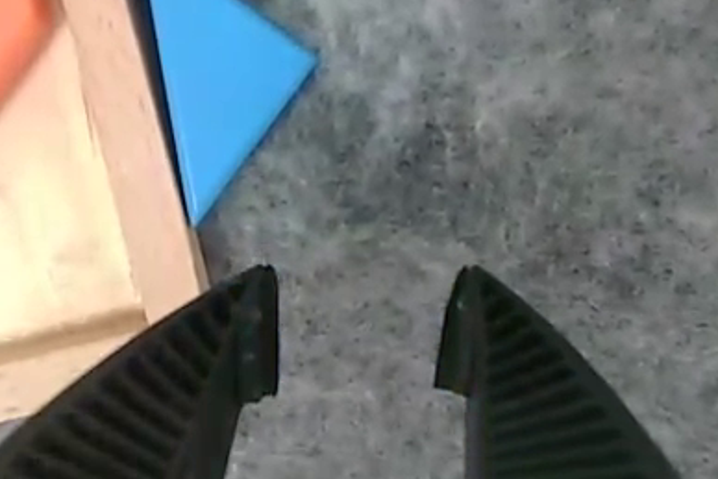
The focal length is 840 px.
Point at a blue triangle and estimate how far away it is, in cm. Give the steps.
Position in the image: (215, 71)
Opposite edges: (164, 78), (311, 52)
Apparent size = sqrt((311 - 164)**2 + (78 - 52)**2) = 149 px
True size ~ 2.5 cm
Distance = focal length * true size / apparent size = 840 * 2.5 / 149 = 14.1 cm
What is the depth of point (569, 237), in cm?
14.9
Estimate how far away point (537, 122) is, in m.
0.15
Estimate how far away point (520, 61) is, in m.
0.14
